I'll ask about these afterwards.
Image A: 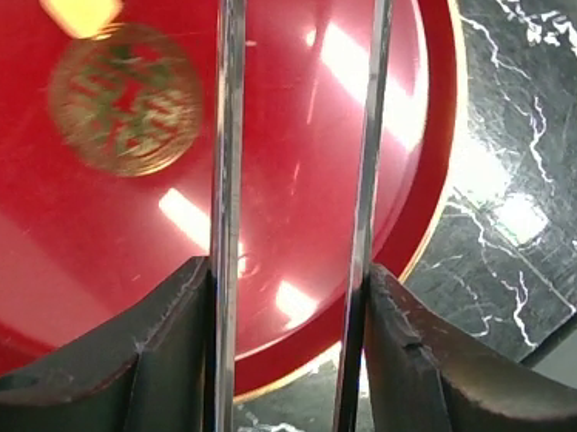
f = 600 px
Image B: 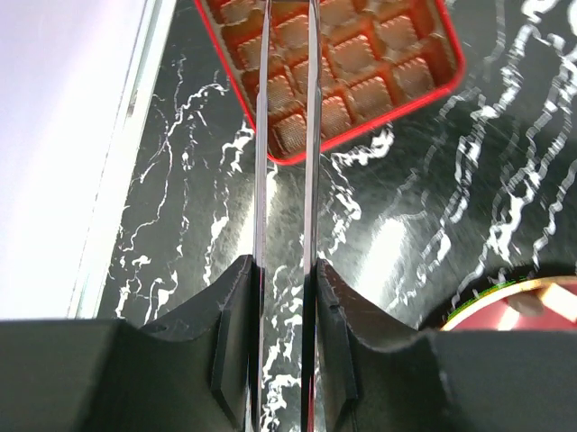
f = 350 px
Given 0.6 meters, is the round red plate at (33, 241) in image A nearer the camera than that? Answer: yes
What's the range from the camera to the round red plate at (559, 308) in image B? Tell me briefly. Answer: It's 0.344 meters away.
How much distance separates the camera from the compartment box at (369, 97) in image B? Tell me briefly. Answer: Approximately 0.344 meters.
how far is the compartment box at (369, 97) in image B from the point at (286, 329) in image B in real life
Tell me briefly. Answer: The distance is about 0.265 meters.
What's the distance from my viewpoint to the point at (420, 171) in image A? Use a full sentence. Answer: The camera is 0.282 meters from the point at (420, 171) in image A.
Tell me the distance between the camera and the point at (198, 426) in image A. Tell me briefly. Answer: Roughly 0.129 meters from the viewpoint.
